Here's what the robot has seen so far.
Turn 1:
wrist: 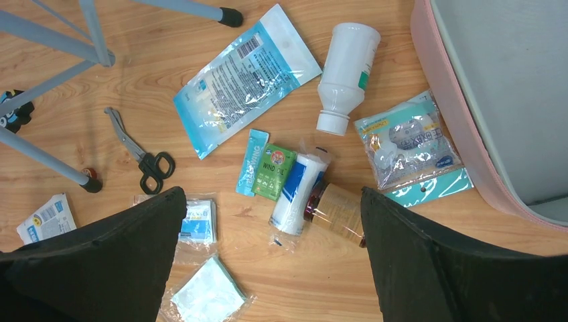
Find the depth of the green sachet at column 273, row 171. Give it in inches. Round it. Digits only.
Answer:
12
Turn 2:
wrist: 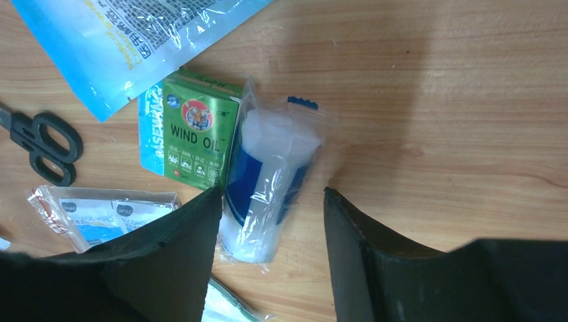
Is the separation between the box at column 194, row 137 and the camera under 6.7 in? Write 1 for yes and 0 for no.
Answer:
1
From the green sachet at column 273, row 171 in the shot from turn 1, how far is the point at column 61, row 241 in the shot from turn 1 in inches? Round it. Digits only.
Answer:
9
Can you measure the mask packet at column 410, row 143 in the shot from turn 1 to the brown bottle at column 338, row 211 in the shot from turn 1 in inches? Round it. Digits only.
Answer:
4
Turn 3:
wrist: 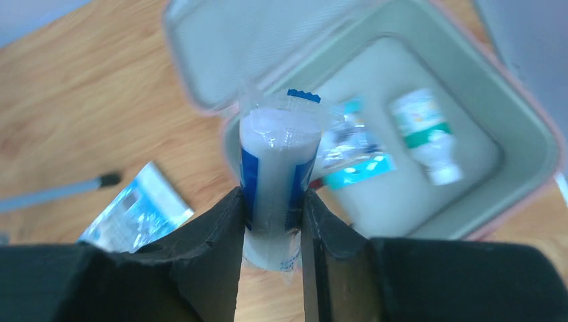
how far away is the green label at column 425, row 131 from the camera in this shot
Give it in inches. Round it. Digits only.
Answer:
11
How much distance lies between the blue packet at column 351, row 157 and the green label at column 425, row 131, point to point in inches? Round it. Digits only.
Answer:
3
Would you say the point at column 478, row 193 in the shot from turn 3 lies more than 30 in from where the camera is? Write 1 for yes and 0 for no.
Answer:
0
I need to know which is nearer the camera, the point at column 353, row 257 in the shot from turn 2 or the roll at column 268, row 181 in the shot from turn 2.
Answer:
point at column 353, row 257 in the shot from turn 2
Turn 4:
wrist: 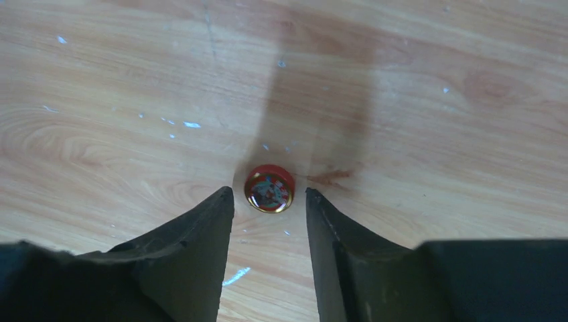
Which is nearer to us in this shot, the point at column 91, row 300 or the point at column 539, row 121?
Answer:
point at column 91, row 300
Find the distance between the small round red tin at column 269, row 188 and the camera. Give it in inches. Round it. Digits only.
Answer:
6
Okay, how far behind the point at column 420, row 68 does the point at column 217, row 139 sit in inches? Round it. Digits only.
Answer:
1
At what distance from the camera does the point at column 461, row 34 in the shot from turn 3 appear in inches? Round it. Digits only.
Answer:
10
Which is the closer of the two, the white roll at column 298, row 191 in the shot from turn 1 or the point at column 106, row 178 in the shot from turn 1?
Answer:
white roll at column 298, row 191 in the shot from turn 1
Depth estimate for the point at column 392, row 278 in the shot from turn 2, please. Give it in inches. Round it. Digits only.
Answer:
2
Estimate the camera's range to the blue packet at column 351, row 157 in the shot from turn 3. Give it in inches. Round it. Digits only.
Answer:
13
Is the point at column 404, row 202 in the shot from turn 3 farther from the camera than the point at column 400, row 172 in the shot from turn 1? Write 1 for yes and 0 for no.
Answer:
1
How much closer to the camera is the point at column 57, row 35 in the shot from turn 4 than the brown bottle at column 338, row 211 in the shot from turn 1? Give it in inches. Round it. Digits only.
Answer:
5
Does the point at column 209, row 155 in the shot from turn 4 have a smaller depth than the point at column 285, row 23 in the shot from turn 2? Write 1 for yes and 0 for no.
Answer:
0
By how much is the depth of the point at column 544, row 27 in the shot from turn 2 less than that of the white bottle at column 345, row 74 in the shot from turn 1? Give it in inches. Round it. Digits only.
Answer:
7
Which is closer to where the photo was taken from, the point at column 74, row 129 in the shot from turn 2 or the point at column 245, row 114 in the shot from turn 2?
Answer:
point at column 245, row 114 in the shot from turn 2
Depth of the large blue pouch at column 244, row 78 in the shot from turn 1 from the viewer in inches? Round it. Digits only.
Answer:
13
